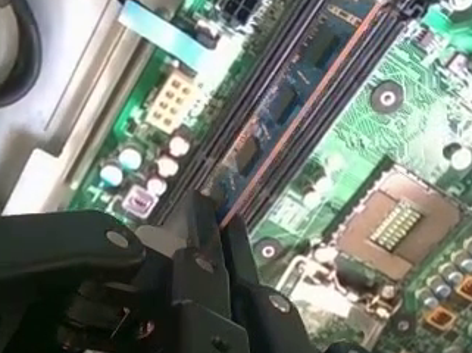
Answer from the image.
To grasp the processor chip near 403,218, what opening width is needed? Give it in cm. 4.0
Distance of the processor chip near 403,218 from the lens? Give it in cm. 23.2
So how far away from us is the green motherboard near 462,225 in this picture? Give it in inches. 9.2
